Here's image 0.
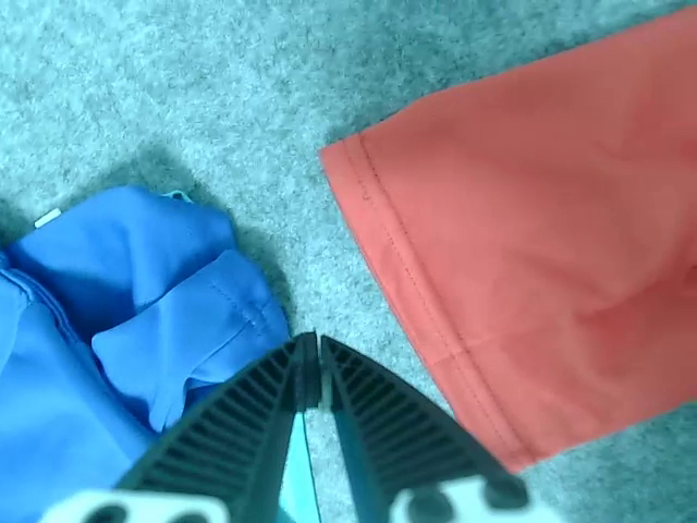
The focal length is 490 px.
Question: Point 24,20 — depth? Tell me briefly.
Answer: 7.1 inches or so.

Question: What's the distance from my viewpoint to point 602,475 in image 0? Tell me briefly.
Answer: Roughly 9.1 inches.

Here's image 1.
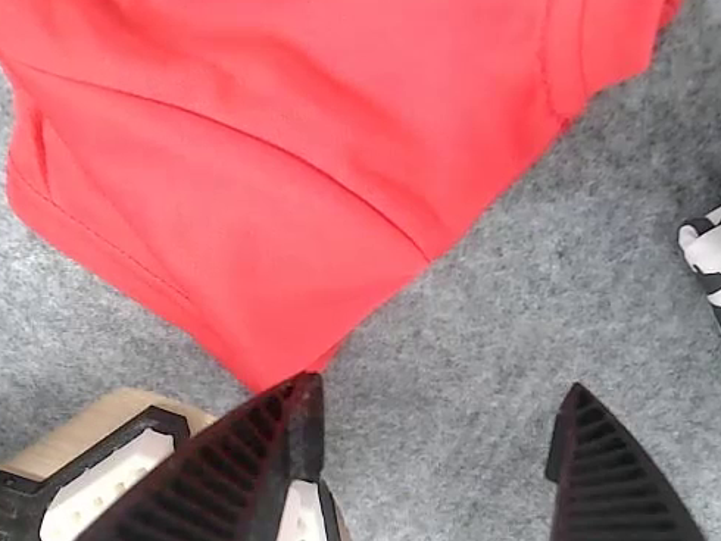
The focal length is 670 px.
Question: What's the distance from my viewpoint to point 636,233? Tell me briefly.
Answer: It's about 8.2 inches away.

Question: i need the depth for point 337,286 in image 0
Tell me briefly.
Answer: About 8.4 inches from the camera.

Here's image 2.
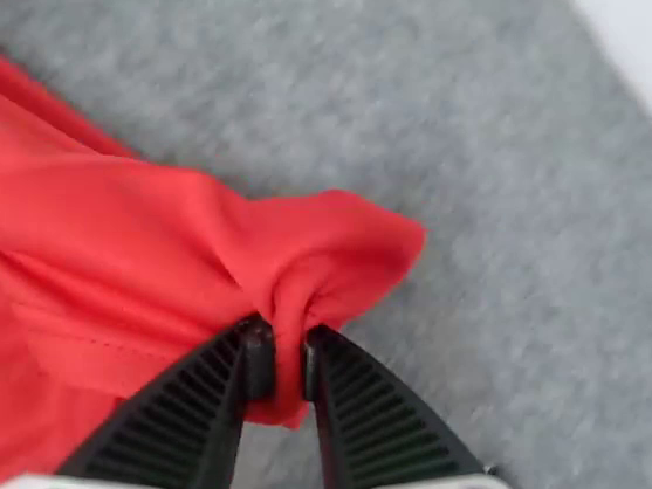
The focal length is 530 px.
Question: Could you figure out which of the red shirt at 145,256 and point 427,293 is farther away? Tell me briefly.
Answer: Point 427,293 is deeper.

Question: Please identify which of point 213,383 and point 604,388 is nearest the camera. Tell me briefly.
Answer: Point 213,383, I think.

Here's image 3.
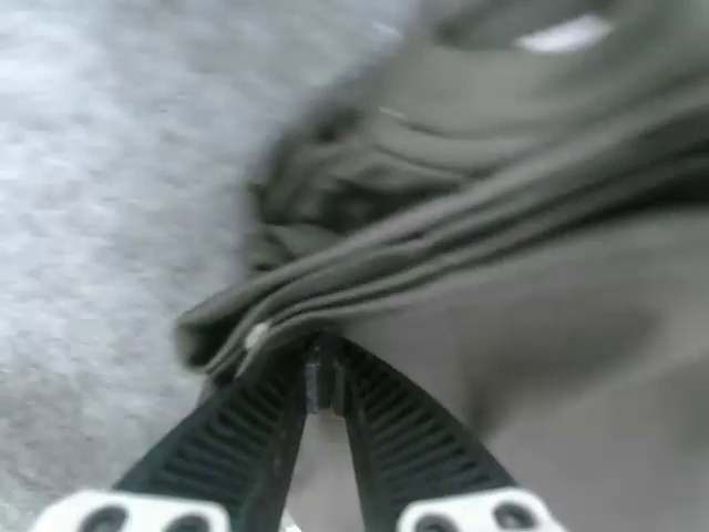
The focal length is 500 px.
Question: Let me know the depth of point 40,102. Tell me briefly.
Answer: 4.9 inches or so.

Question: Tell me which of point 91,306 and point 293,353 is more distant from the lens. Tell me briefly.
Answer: I'd go with point 91,306.

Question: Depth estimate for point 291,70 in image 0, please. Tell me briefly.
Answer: The camera is 7.3 inches from point 291,70 in image 0.

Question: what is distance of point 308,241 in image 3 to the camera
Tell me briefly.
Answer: I'd estimate 5.2 inches.

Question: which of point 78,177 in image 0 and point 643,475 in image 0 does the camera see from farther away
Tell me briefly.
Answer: It's point 643,475 in image 0.

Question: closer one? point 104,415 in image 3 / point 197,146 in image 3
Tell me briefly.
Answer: Looks like point 197,146 in image 3.

